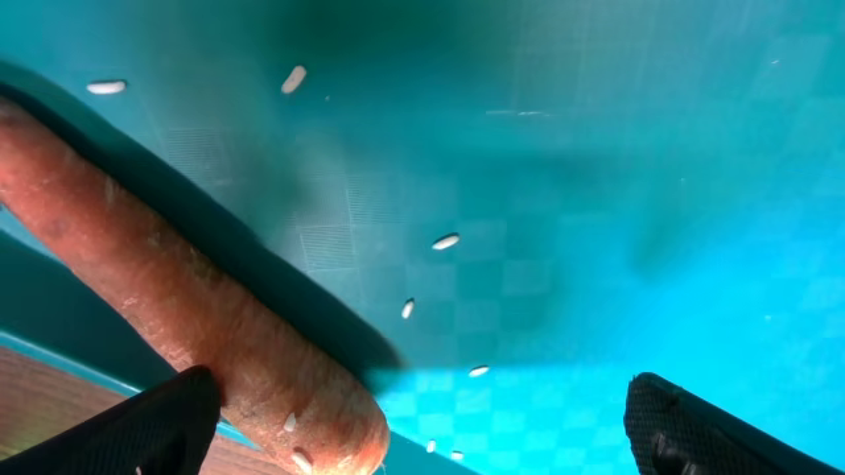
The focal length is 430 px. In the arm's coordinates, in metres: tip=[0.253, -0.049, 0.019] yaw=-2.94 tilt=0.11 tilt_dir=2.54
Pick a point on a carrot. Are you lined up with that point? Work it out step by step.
Carrot: pixel (297, 404)
Where the gripper would land: (412, 308)
Error right in the picture: about -0.030 m
Error up in the picture: about -0.010 m
Picture right, in the arm's axes = (cos(yaw), sin(yaw)) = (cos(-2.94), sin(-2.94)) = (-0.980, -0.200)
Picture up, in the arm's axes = (-sin(yaw), cos(yaw)) = (0.200, -0.980)
Move = error right * picture right + error up * picture up = -0.030 * (-0.980, -0.200) + (-0.010) * (0.200, -0.980) = (0.027, 0.016) m
Target = tip + move = (0.253, -0.049) + (0.027, 0.016) = (0.280, -0.033) m
Length of the move = sqrt(0.027^2 + 0.016^2) = 0.031 m
Lined up (within 0.02 m)? 0.031 >= 0.02, so no
